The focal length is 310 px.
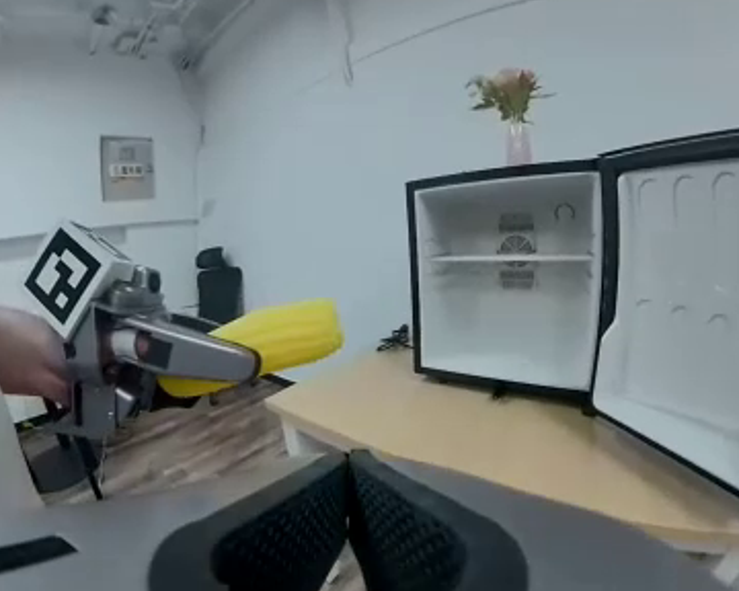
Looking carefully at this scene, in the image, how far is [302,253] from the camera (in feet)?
6.613

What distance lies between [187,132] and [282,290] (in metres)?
1.859

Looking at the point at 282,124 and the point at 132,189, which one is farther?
the point at 132,189

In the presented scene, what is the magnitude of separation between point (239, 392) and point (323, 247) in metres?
1.427

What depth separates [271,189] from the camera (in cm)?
207.0

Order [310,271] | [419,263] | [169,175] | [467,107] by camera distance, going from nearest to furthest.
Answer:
[419,263]
[467,107]
[310,271]
[169,175]

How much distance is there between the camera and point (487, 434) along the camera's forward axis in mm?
535

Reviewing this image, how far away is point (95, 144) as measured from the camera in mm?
1820

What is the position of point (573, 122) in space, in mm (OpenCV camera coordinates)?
(803, -673, 1010)

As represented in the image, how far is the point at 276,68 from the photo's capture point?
1.841 meters

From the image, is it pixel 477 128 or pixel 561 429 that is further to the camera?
pixel 477 128

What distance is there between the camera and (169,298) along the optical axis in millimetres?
2485

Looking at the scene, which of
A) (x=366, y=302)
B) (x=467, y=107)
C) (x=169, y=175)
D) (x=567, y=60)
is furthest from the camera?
(x=169, y=175)

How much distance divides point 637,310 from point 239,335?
0.549m

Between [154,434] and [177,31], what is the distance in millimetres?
3177

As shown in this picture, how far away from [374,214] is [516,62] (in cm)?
98.7

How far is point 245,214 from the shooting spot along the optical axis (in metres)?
2.302

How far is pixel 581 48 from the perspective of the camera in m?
0.905

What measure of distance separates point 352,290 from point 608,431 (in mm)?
1494

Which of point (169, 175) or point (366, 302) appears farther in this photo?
point (169, 175)

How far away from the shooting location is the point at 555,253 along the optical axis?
2.324 ft

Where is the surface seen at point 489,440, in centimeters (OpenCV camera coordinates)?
(21.9, 26.0, 51.6)

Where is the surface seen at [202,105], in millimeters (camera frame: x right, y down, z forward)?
(-1565, -1816, 2442)
